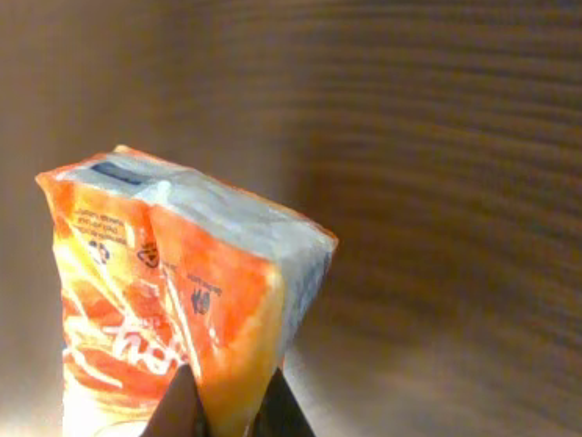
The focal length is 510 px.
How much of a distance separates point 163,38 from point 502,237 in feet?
0.343

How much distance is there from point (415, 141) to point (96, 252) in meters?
0.067

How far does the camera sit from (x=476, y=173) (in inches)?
3.80

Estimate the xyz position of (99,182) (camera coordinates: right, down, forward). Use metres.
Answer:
(-0.037, -0.007, 0.095)

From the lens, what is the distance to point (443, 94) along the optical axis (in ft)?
0.319

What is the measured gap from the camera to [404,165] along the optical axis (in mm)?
105

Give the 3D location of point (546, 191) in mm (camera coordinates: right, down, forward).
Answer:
(42, -5, 90)

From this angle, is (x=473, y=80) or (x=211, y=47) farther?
(x=211, y=47)

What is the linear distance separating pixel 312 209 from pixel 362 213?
0.013m

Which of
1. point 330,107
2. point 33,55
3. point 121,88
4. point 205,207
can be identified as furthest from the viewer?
point 33,55

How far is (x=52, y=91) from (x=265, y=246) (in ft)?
0.509

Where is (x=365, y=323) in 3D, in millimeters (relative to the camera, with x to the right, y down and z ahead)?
(16, 24, 118)

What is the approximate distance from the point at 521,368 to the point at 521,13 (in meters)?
0.062

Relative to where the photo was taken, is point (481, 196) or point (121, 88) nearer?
point (481, 196)

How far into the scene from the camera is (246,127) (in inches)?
5.11

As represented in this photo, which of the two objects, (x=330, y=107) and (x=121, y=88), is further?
(x=121, y=88)

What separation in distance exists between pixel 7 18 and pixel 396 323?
206 millimetres

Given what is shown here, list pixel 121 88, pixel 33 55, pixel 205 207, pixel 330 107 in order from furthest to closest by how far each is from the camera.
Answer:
pixel 33 55, pixel 121 88, pixel 330 107, pixel 205 207

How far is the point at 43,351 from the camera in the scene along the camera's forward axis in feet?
0.806

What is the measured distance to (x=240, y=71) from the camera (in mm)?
127

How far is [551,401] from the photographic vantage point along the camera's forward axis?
0.096m

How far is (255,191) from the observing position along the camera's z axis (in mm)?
132

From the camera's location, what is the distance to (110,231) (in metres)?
0.095
